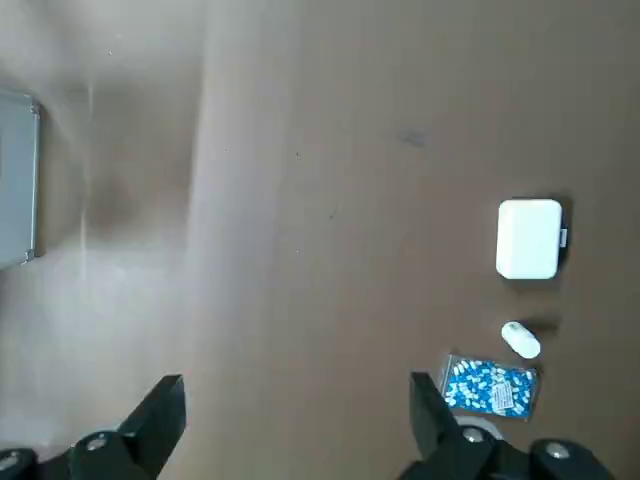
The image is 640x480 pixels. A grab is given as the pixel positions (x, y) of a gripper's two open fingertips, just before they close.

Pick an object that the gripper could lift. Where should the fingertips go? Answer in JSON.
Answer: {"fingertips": [[505, 351], [534, 326]]}

